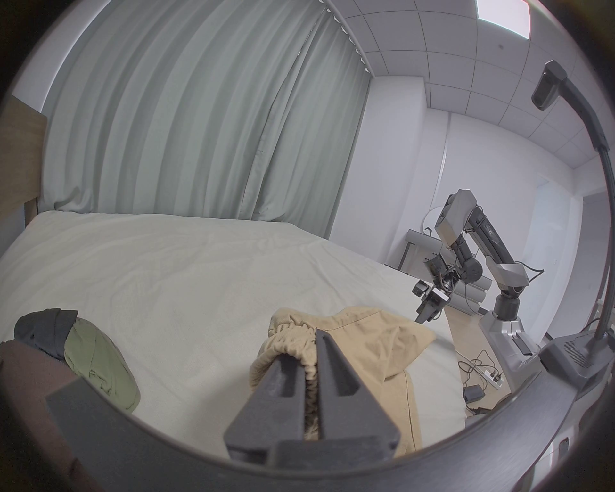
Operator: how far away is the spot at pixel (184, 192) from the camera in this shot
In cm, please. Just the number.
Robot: 87.4
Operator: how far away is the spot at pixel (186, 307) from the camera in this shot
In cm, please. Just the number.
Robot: 28.1
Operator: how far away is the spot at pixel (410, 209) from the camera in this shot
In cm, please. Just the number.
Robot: 230.4
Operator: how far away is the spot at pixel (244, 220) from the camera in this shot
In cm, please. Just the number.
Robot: 126.7
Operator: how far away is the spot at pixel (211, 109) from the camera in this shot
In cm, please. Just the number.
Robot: 75.2
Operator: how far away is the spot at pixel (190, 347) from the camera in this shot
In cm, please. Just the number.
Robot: 20.9
